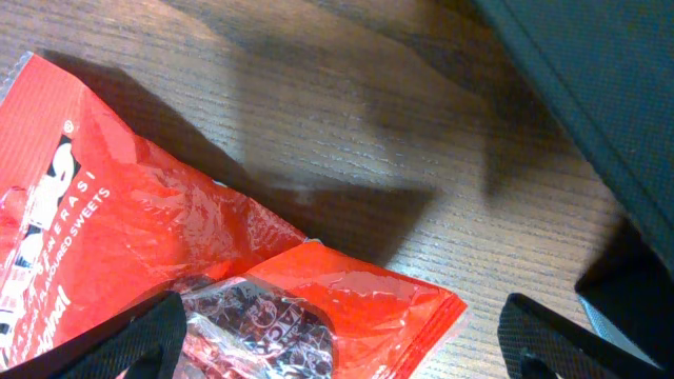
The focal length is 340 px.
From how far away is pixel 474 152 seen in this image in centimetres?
11.7

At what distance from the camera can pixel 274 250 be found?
11.0 centimetres

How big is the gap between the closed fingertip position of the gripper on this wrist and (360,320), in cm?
0.8

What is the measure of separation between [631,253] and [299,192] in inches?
4.91

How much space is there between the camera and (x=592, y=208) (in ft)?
0.398

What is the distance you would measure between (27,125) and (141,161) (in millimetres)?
41

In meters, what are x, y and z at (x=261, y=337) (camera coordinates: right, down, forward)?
(-0.022, 0.042, 0.098)

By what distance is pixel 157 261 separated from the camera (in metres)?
0.100

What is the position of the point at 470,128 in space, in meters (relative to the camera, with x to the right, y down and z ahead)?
(0.044, -0.021, 0.115)

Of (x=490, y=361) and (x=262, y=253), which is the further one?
(x=490, y=361)

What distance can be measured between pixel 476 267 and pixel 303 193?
0.071 meters

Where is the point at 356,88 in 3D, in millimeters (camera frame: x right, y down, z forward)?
(6, -33, 112)

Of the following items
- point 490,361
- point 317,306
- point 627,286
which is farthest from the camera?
point 490,361

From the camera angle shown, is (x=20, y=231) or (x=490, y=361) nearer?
(x=20, y=231)

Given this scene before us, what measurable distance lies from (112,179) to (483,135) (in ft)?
0.387

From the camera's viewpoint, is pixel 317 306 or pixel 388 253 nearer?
pixel 317 306

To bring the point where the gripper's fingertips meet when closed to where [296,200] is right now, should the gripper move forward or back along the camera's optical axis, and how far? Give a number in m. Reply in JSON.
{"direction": "forward", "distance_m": 0.029}

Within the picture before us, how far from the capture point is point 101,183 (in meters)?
0.101

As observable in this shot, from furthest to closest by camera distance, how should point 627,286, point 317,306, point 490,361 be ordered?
point 490,361 > point 627,286 > point 317,306

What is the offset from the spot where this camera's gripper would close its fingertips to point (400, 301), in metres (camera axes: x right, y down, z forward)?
(0.019, -0.002, 0.002)

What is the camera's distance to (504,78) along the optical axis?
0.109 meters

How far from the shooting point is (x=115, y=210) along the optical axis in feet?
0.329

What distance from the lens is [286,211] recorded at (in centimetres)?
12.6

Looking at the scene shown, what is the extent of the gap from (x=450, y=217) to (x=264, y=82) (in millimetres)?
80

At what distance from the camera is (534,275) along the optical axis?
130 mm

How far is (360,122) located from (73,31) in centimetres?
9.8

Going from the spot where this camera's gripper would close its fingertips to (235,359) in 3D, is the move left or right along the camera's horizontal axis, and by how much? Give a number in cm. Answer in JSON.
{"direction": "left", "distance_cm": 3.0}
